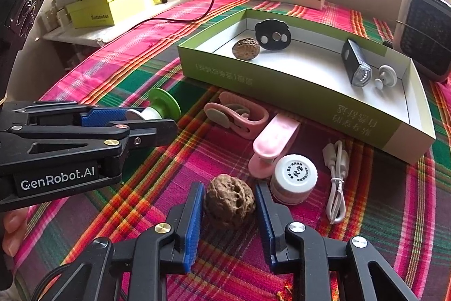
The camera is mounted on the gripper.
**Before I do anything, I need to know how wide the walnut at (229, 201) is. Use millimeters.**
26

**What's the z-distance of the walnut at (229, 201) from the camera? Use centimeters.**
10.2

